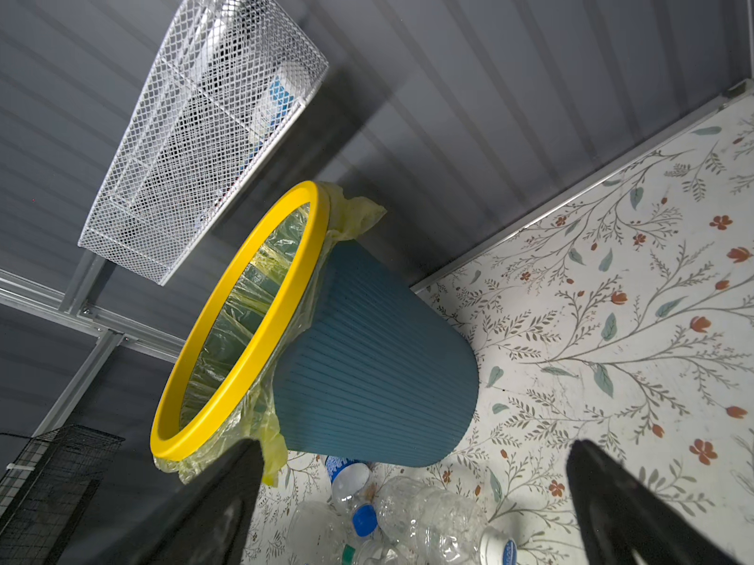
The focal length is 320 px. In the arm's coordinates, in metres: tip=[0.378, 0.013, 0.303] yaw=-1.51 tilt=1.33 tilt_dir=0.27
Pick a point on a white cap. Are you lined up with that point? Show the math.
White cap: pixel (495, 540)
Where the gripper would land, going straight down: (652, 550)
Error right in the picture ≈ -0.115 m
Error up in the picture ≈ 0.013 m
Picture right, in the arm's axes = (cos(yaw), sin(yaw)) = (cos(-1.51), sin(-1.51)) = (0.061, -0.998)
Picture up, in the arm's axes = (-sin(yaw), cos(yaw)) = (0.998, 0.061)
Move = error right × picture right + error up × picture up = -0.115 × (0.061, -0.998) + 0.013 × (0.998, 0.061) = (0.006, 0.116) m
Goal = tip + move = (0.378, 0.013) + (0.006, 0.116) = (0.384, 0.129) m
Distance to move = √(0.006² + 0.116²) = 0.116 m
Lined up (within 0.02 m)? 0.116 ≥ 0.02, so no
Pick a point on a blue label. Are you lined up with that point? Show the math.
Blue label: pixel (335, 469)
Where the gripper would land, going straight down: (652, 550)
Error right in the picture ≈ -0.354 m
Error up in the picture ≈ 0.110 m
Picture right, in the arm's axes = (cos(yaw), sin(yaw)) = (cos(-1.51), sin(-1.51)) = (0.061, -0.998)
Picture up, in the arm's axes = (-sin(yaw), cos(yaw)) = (0.998, 0.061)
Move = error right × picture right + error up × picture up = -0.354 × (0.061, -0.998) + 0.110 × (0.998, 0.061) = (0.088, 0.360) m
Goal = tip + move = (0.378, 0.013) + (0.088, 0.360) = (0.466, 0.373) m
Distance to move = √(0.088² + 0.360²) = 0.371 m
Lined up (within 0.02 m)? 0.371 ≥ 0.02, so no
